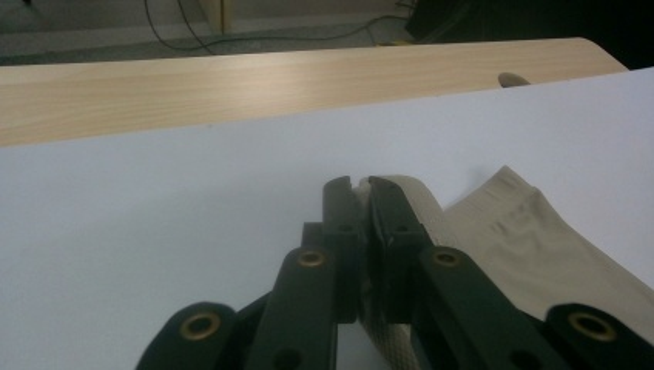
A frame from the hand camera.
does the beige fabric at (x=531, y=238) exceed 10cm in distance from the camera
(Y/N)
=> Y
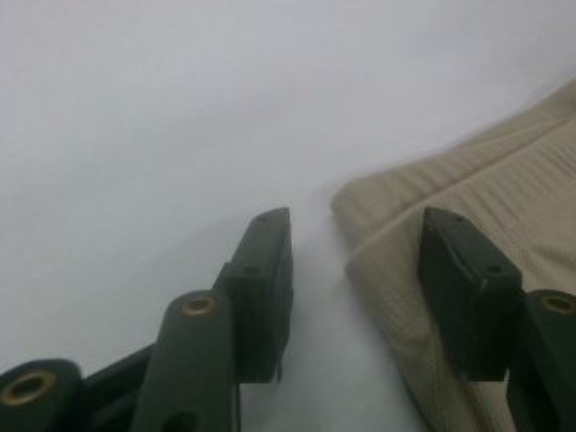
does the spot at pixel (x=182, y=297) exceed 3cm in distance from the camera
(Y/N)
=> Y
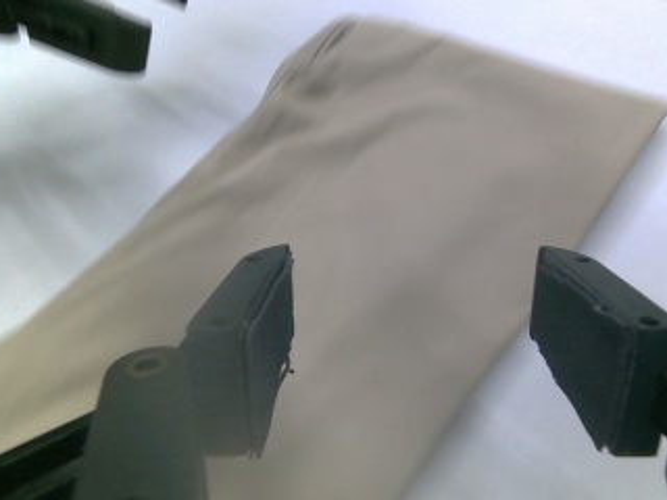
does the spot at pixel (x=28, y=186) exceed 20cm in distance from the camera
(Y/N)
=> Y
